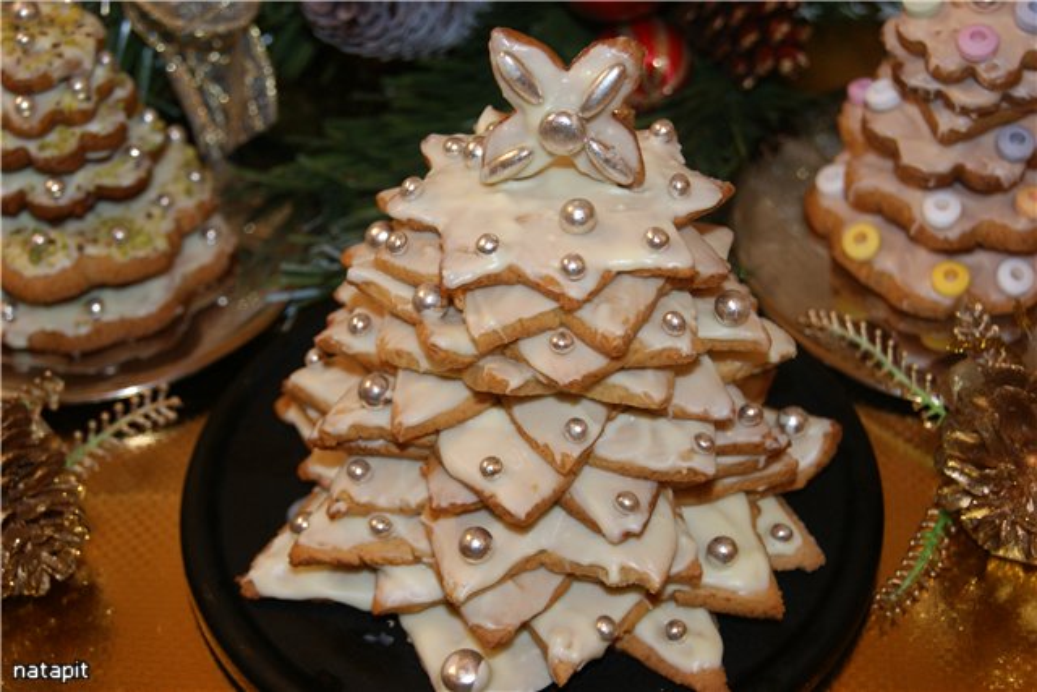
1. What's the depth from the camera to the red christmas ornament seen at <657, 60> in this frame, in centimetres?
79.1
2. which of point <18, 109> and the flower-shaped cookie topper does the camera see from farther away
point <18, 109>
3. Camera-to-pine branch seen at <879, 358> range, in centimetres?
67.9
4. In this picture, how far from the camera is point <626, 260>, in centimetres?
54.1
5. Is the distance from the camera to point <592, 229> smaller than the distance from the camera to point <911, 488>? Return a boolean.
true
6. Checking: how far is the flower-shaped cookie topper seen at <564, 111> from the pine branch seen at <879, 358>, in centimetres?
19.4
